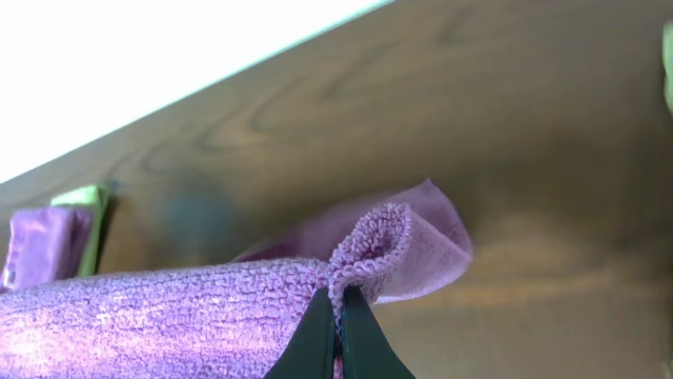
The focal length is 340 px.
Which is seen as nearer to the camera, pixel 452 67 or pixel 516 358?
pixel 516 358

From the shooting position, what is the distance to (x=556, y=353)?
21.2 centimetres

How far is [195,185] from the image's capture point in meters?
0.43

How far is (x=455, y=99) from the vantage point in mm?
309

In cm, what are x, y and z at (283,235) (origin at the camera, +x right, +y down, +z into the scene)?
(-5.0, 4.7, 34.0)

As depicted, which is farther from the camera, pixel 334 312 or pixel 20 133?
pixel 20 133

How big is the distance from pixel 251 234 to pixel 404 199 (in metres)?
0.17

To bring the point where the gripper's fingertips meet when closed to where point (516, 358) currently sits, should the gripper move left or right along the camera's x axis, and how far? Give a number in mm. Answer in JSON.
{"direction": "right", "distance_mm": 120}

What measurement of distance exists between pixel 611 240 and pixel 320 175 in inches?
9.33

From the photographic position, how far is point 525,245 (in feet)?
0.79

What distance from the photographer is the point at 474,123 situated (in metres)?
0.29

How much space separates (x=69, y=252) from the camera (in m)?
0.44

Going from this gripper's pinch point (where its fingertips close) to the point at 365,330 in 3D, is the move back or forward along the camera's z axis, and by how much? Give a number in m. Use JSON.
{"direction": "back", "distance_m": 0.026}

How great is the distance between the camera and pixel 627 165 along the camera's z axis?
23.1 cm

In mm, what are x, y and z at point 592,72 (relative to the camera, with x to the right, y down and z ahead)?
(203, -91, 264)

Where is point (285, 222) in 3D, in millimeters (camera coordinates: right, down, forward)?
(-48, 35, 345)

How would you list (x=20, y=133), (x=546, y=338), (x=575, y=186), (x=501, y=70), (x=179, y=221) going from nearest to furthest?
1. (x=546, y=338)
2. (x=575, y=186)
3. (x=501, y=70)
4. (x=179, y=221)
5. (x=20, y=133)

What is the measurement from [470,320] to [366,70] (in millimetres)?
265

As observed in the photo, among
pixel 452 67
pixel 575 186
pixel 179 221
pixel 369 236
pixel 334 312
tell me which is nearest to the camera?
pixel 334 312

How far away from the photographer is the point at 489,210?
0.26 m

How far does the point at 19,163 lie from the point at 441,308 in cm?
84.8

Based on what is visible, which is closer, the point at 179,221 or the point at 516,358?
the point at 516,358

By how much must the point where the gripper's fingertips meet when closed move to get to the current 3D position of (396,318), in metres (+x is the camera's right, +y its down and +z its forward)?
(0.049, 0.066, 0.168)

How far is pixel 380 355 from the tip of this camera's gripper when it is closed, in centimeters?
3.7

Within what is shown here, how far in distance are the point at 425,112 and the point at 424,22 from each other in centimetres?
11.2

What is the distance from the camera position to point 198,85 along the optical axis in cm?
51.6

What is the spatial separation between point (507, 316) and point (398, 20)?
313 millimetres
